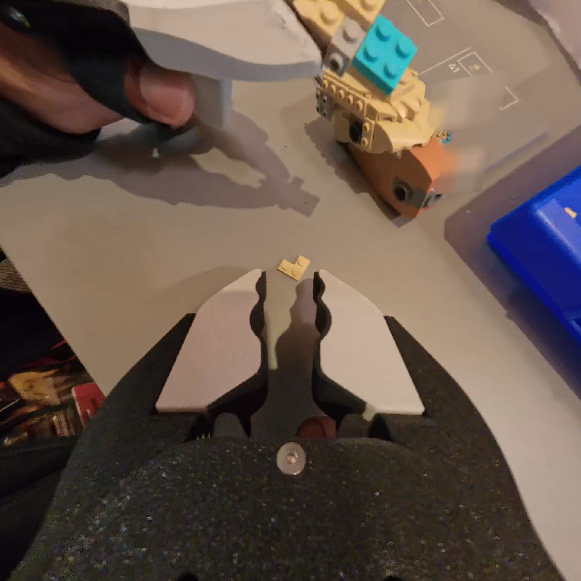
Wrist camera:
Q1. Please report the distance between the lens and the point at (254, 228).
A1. 0.173 meters

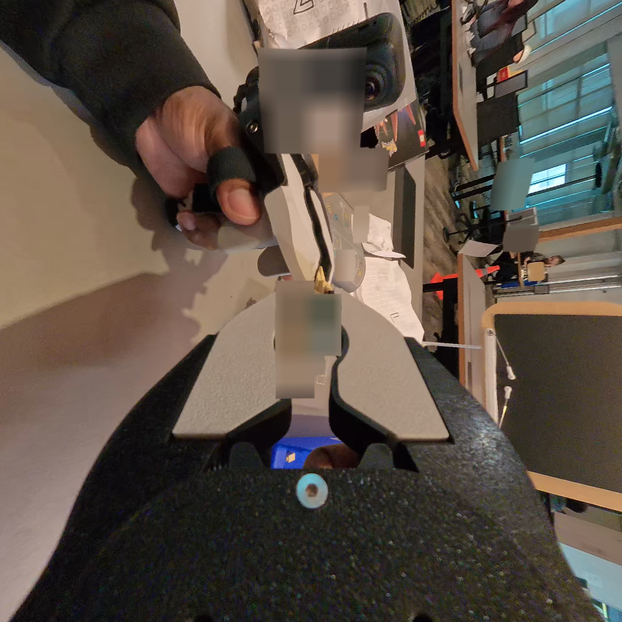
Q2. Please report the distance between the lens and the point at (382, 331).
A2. 0.098 meters

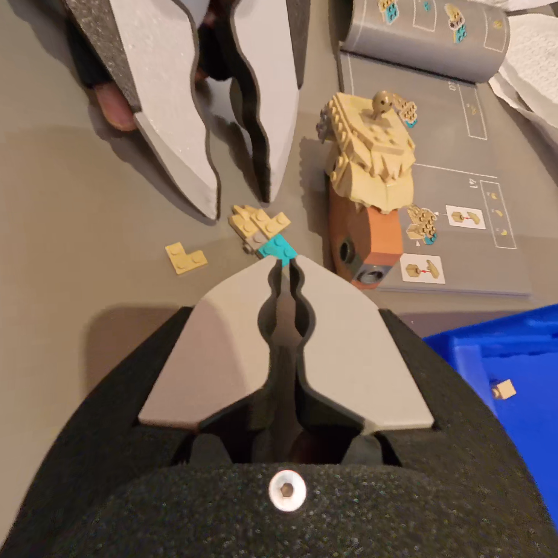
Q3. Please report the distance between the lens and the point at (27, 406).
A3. 0.127 meters

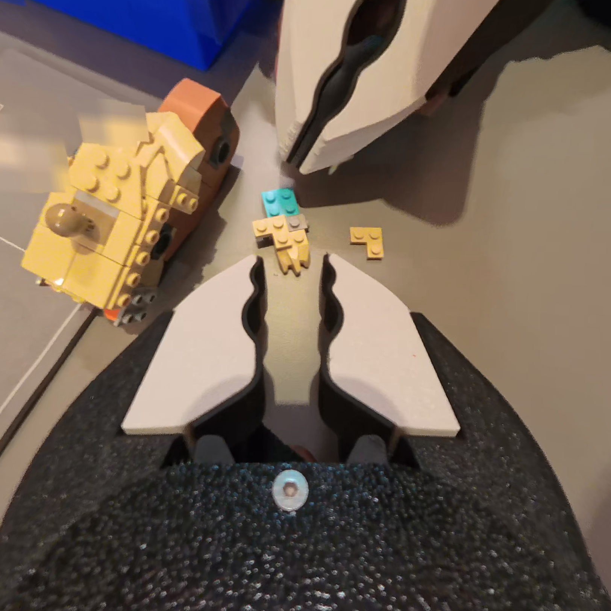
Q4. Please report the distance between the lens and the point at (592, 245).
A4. 0.167 meters

